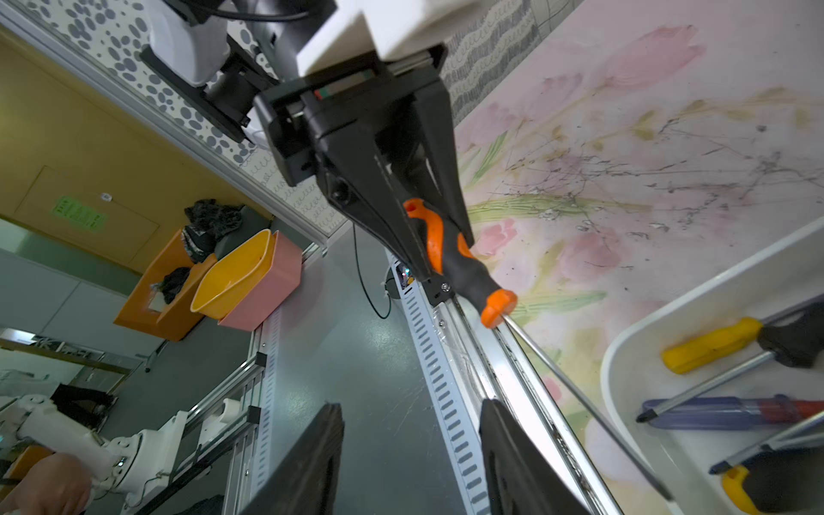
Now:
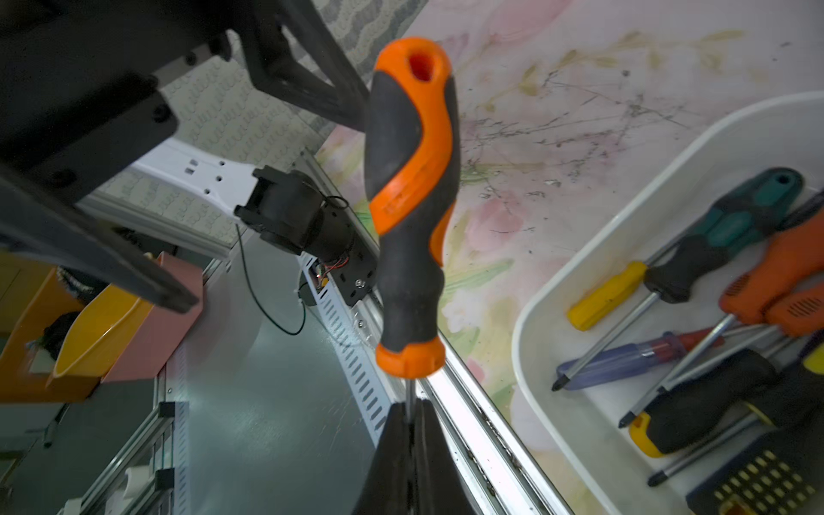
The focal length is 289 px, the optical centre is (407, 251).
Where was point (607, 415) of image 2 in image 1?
[694, 461]
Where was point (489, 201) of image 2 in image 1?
[586, 234]
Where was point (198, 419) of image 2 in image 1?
[285, 373]
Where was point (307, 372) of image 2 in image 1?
[385, 355]
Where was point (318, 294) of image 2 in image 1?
[403, 290]
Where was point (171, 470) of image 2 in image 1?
[259, 409]
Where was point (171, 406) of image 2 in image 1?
[264, 357]
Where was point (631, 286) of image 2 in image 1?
[741, 341]
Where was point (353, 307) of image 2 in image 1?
[435, 307]
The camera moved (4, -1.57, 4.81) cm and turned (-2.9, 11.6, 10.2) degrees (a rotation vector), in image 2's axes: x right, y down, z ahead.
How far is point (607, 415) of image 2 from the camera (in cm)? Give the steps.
Match in image 1: (694, 461)
Lens distortion: small, but non-square pixels can throw off triangulation
Depth: about 21.8 cm
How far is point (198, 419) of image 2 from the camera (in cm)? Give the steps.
Match in image 1: (285, 373)
Lens distortion: small, but non-square pixels can throw off triangulation
Depth: about 50.9 cm
